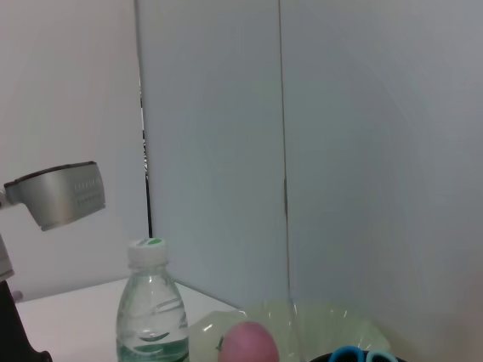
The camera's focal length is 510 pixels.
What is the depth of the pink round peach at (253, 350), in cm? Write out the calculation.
Physical size ≈ 6.1 cm
Endpoints: (219, 350), (277, 350)
Size in the image = 277 − 219 = 58 px
Distance = focal length × physical size / size in the image = 510 × 6.1 / 58 = 53.6 cm
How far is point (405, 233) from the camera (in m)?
0.522
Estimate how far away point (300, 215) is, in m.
0.642
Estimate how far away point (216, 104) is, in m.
0.763
